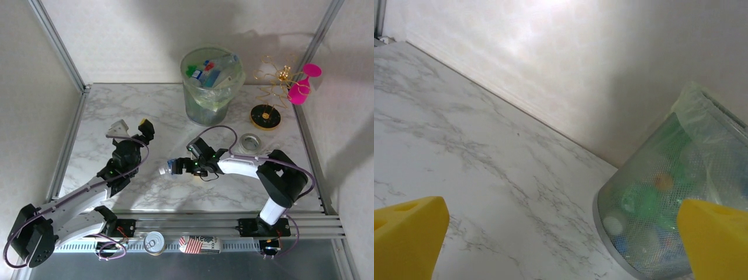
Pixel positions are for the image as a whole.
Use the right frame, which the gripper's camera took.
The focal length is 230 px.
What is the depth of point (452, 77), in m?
0.520
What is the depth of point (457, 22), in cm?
48.8
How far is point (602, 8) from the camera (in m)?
0.437
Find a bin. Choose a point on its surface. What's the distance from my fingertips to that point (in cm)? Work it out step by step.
Where the fingertips would meet: pixel (562, 210), depth ~ 9.5 cm
Bin: pixel (666, 198), depth ~ 33.2 cm
Ahead = object depth - fingertip depth = 33.2 - 9.5 = 23.7 cm
Right of the fingertips ~ 15.4 cm
Down from the fingertips ~ 5.8 cm
Straight-line distance = sqrt(ahead**2 + right**2 + down**2) = sqrt(23.7**2 + 15.4**2 + 5.8**2) = 28.9 cm
